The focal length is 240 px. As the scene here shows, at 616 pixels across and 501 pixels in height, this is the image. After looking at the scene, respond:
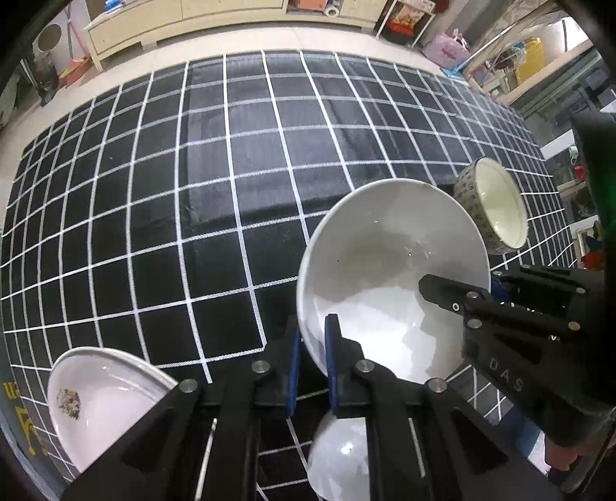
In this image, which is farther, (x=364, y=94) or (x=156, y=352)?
(x=364, y=94)

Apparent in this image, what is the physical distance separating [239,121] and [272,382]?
221mm

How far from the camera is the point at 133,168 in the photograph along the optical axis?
0.166 m

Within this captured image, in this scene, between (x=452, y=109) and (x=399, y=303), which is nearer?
(x=399, y=303)

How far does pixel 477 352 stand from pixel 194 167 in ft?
0.793

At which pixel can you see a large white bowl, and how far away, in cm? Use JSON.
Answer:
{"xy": [389, 265], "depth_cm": 16.3}

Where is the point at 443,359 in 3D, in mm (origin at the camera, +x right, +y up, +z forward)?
(89, -68, 131)

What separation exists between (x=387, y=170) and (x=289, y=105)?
12.3cm

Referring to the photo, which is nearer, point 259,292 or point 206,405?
point 206,405

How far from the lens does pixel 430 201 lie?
0.440ft

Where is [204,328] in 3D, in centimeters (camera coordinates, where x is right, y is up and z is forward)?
(-8.0, -5.2, 15.9)

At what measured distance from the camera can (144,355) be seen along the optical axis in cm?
14.3

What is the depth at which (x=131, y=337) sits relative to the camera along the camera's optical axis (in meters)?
0.143

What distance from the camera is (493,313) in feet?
0.319

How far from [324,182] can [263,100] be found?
0.118m

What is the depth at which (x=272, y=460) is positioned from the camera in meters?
0.146

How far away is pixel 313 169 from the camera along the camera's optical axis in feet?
0.655

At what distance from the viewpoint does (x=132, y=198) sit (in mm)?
162
